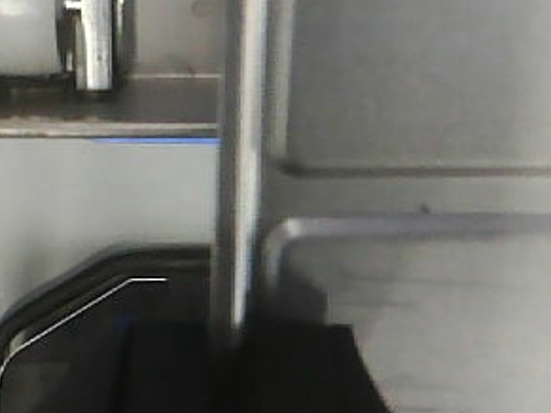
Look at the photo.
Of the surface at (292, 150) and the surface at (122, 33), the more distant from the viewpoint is the surface at (122, 33).
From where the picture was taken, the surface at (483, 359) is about 13.9 centimeters away.
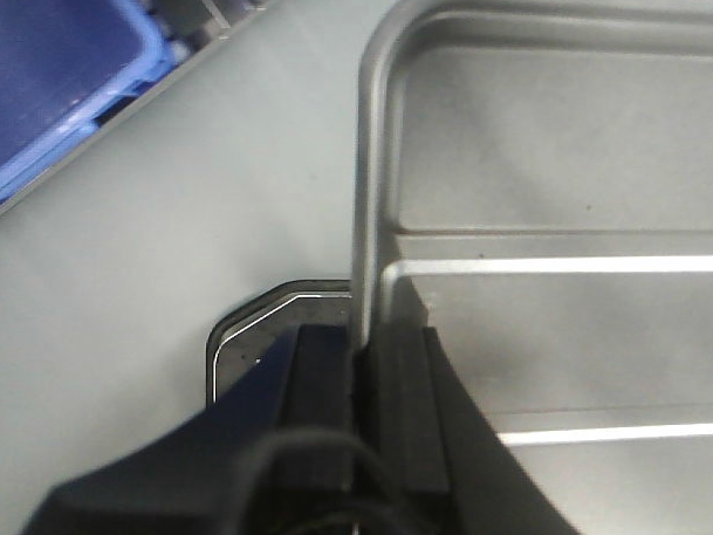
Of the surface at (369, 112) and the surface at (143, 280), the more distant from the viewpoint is the surface at (143, 280).
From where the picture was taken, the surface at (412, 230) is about 13.8 centimeters away.
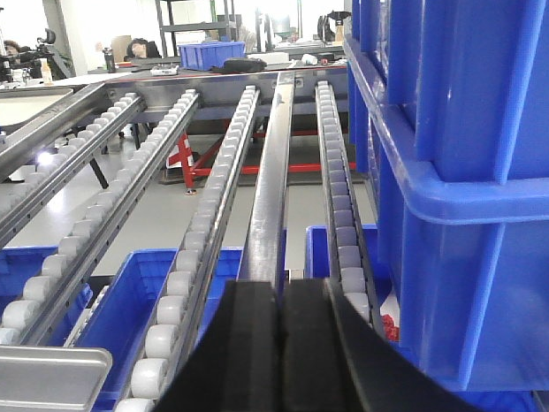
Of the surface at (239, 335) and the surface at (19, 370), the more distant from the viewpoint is the surface at (19, 370).
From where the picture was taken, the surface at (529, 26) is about 18.4 centimeters away.
